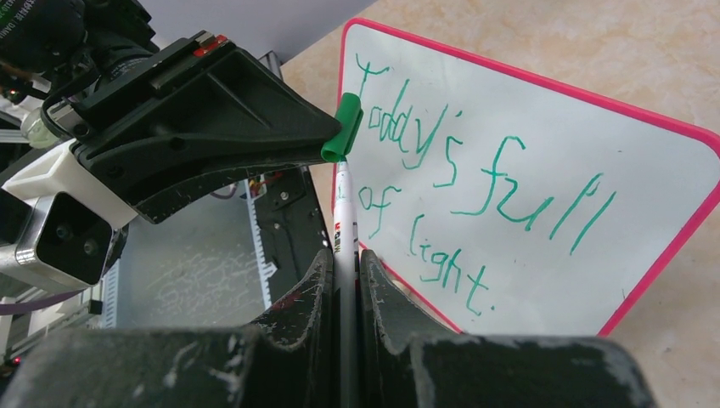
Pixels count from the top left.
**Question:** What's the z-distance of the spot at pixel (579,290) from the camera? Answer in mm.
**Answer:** Around 284 mm

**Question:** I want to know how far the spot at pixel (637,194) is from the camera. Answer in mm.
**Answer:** Around 233 mm

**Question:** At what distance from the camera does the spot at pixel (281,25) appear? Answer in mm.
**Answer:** Around 795 mm

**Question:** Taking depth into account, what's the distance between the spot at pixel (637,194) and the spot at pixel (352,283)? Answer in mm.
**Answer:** Around 217 mm

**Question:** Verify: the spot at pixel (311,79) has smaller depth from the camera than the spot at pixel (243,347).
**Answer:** No

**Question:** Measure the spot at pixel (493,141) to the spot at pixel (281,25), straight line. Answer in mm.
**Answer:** Around 661 mm

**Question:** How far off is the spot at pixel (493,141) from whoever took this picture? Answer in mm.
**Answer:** Around 302 mm

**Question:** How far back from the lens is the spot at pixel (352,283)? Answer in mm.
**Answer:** Around 117 mm

